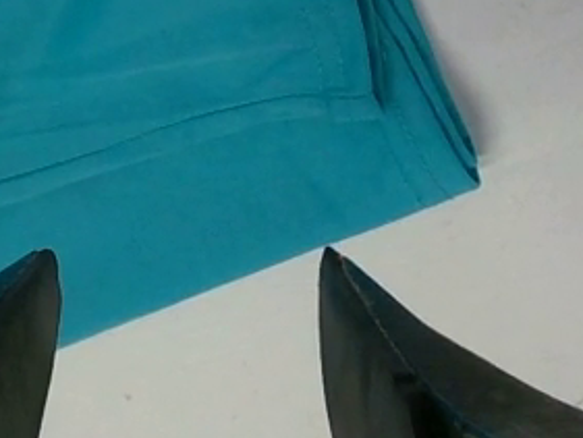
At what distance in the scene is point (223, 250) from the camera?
0.965 ft

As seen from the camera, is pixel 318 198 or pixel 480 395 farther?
pixel 318 198

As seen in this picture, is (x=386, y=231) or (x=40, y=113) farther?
(x=386, y=231)

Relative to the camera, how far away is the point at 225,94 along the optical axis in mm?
256

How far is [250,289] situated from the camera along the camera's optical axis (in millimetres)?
308

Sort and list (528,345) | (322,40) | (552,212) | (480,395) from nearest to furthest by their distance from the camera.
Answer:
(480,395) < (322,40) < (552,212) < (528,345)

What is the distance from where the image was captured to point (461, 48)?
0.833ft

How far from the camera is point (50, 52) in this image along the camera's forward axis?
25.0cm

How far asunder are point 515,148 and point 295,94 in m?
0.08

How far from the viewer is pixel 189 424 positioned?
13.84 inches

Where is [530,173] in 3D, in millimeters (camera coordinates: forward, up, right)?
(281, 16, 79)

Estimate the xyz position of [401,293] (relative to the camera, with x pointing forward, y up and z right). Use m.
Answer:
(0.311, -0.027, 0.040)

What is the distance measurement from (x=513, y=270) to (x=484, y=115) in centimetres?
6.7

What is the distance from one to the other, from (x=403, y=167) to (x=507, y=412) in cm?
19.3

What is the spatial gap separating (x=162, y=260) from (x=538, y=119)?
137 millimetres

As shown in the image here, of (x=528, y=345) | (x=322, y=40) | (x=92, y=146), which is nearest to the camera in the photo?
(x=322, y=40)

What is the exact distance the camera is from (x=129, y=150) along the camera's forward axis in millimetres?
269

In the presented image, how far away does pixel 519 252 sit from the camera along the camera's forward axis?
0.30 meters

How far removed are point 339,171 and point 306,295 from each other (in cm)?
6.0

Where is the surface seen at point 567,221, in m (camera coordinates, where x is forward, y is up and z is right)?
(0.292, 0.000, 0.095)

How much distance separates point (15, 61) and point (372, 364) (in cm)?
19.3

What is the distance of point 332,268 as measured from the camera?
0.458ft
